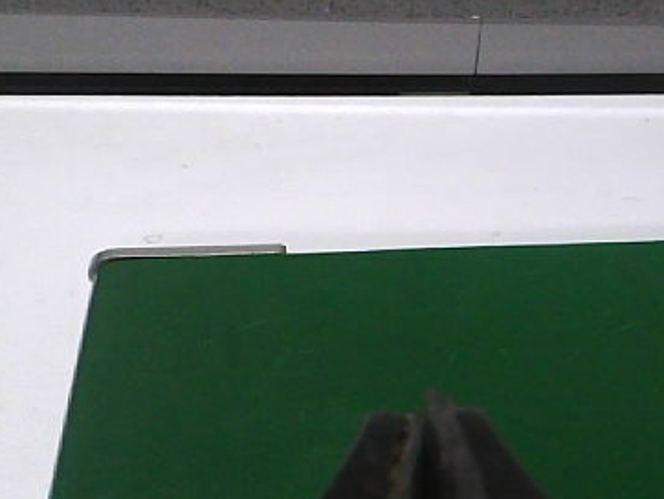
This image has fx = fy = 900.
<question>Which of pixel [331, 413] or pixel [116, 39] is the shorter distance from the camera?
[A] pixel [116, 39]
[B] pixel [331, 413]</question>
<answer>B</answer>
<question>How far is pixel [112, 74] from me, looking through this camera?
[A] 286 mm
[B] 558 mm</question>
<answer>B</answer>
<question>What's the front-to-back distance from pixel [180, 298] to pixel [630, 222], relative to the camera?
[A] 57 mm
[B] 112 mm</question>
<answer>B</answer>
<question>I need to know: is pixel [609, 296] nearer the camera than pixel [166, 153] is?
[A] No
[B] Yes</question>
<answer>B</answer>
